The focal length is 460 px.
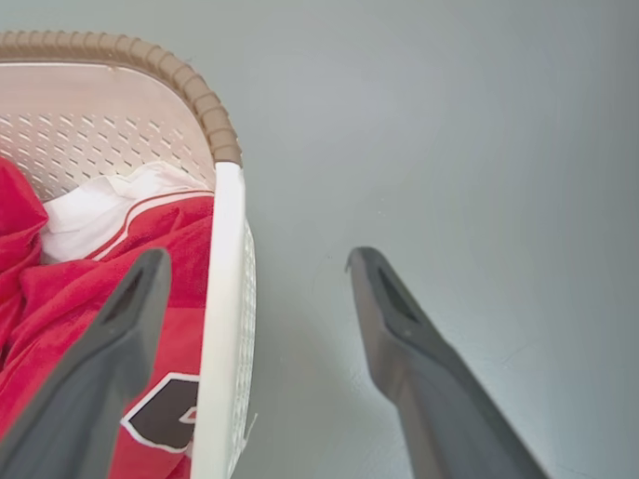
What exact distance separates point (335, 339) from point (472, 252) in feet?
0.309

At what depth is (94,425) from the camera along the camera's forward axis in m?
0.064

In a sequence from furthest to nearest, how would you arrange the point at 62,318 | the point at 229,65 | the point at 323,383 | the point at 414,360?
the point at 229,65, the point at 323,383, the point at 62,318, the point at 414,360

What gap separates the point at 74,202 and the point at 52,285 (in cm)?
5.6

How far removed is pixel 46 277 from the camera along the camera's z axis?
244 millimetres

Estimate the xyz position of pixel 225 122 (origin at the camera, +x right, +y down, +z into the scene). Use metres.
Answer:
(-0.034, -0.042, 0.160)

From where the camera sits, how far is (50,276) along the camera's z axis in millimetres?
244

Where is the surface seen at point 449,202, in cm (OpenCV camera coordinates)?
(7.7, -2.3, 29.0)

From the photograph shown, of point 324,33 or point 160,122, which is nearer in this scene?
point 160,122

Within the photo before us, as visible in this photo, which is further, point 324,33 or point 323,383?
point 324,33

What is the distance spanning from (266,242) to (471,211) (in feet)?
0.404

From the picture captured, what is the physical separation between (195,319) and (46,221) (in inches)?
5.12

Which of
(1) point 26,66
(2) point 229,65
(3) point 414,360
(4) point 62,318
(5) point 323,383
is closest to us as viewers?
(3) point 414,360

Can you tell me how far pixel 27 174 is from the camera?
0.819 feet

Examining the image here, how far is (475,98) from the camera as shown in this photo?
30.6cm

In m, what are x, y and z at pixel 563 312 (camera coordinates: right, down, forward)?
(0.130, 0.039, 0.271)

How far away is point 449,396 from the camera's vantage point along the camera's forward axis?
0.075 metres

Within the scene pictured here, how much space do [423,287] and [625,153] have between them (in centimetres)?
14.2

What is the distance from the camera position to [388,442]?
10.20 inches

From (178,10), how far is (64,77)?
0.656 ft

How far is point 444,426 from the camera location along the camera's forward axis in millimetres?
71

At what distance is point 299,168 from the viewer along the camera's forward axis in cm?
30.0

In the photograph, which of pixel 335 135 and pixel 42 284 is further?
pixel 335 135
